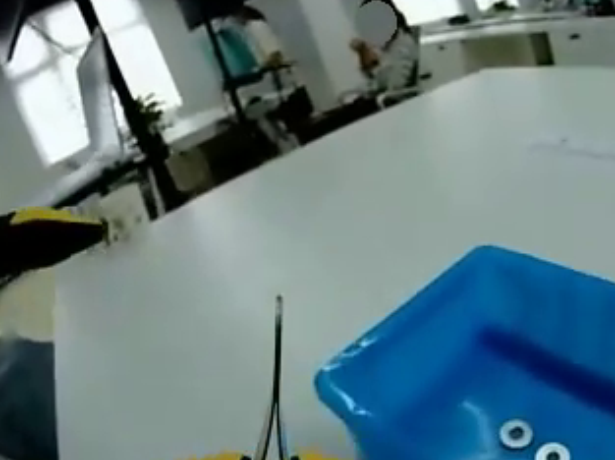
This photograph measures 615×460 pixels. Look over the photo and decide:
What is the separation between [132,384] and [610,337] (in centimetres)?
30.9

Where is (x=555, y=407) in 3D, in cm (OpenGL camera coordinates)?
(12.0, -8.1, -15.8)

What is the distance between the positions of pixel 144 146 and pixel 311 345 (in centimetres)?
70.0

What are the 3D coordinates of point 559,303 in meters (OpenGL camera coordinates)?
(0.123, -0.033, -0.172)

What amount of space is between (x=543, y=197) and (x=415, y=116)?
0.45 m

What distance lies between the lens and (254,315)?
32.0 centimetres

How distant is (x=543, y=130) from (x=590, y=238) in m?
0.29

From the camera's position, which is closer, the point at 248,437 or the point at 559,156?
the point at 248,437

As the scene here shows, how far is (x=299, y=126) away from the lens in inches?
96.87

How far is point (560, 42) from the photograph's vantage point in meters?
2.09

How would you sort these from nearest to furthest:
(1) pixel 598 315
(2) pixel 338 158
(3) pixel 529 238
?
1. (1) pixel 598 315
2. (3) pixel 529 238
3. (2) pixel 338 158

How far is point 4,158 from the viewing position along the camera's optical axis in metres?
3.20

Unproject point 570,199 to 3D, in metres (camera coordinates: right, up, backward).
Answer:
(0.240, 0.031, -0.321)

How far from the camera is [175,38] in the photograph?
387.0 centimetres

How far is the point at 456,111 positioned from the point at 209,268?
534 mm

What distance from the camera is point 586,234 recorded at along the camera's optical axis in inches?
10.60

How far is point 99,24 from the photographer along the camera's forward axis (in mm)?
703

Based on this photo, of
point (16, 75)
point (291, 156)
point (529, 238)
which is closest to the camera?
point (529, 238)

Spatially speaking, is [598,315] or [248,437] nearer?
[598,315]

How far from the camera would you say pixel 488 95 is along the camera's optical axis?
2.469 feet

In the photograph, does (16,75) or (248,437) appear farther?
(16,75)

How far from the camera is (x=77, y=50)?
11.075 ft

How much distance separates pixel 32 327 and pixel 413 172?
2752mm
